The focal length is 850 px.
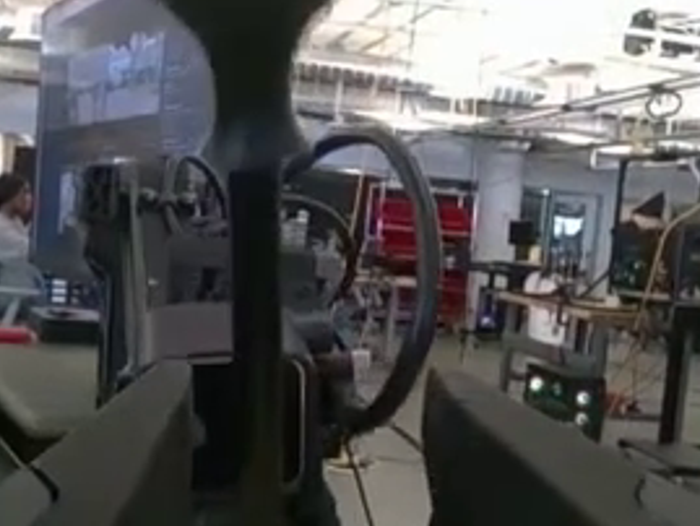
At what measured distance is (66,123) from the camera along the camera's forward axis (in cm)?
116.3

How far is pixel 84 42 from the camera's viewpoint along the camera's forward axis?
3.802 feet

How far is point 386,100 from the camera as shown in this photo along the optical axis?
513.9 centimetres

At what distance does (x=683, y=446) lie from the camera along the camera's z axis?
15.793 ft

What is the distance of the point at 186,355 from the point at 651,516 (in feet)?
0.565

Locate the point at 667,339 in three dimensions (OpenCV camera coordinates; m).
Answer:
(1.683, 0.412, 4.862)

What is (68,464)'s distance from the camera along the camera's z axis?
0.073 m

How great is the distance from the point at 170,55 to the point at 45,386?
42.8 cm

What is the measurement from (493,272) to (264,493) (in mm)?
5394

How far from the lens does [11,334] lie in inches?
49.31

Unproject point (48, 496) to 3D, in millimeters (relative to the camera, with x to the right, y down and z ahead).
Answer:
(-25, 19, 66)

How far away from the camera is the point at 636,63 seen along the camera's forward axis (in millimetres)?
5247

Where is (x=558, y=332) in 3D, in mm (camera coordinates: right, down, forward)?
(1165, 394, 5084)

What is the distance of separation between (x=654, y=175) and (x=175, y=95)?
470.4 cm

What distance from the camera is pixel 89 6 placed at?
1.185 metres

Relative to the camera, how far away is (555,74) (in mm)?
5264
